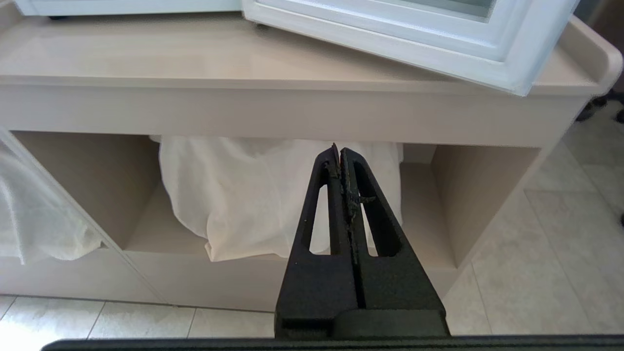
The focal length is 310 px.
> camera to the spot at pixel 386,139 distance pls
About 451 millimetres
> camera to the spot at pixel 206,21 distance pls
About 496 millimetres
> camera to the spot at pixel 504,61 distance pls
About 318 millimetres
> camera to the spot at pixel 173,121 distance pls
About 448 millimetres
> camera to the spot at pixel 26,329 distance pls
About 1049 millimetres
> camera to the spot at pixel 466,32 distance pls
About 327 millimetres
